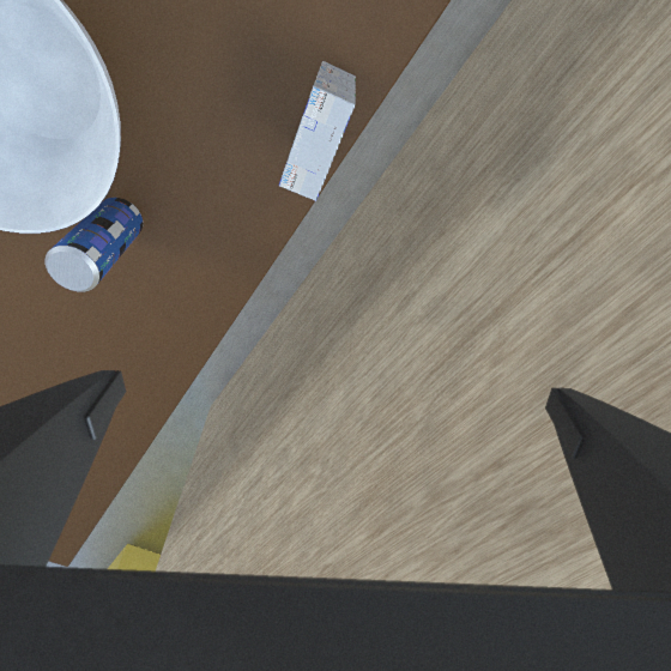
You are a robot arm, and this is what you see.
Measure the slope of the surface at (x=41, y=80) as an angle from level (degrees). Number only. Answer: 0
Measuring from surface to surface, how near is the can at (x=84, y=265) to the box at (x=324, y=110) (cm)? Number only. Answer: 21
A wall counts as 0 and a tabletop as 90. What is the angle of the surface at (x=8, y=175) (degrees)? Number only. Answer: 30
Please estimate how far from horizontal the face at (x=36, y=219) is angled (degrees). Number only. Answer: 70
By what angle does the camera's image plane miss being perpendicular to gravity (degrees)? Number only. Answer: 38
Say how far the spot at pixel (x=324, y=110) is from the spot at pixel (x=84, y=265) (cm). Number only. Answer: 28
